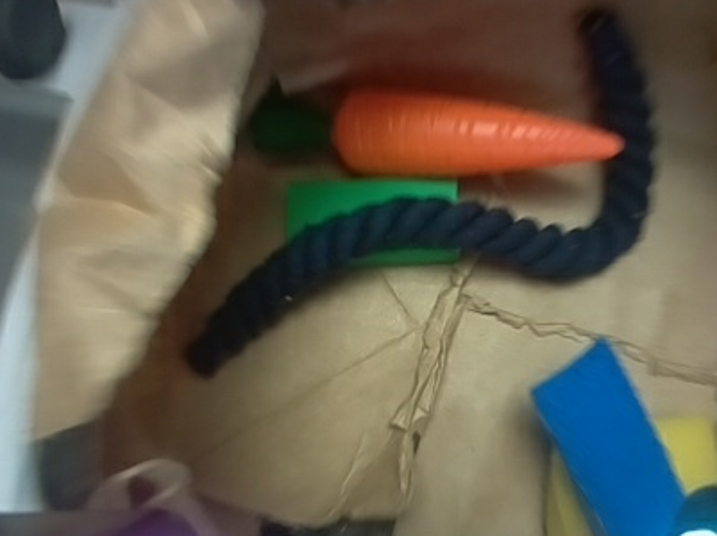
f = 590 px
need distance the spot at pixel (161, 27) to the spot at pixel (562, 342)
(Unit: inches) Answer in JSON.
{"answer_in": 6.2}

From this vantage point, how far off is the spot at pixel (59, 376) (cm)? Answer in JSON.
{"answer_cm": 10.7}

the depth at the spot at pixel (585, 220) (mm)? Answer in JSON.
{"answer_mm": 215}

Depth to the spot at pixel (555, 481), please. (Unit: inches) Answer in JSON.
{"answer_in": 7.0}

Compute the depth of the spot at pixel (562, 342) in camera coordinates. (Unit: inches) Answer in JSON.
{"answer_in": 8.1}

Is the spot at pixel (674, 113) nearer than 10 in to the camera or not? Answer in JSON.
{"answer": true}

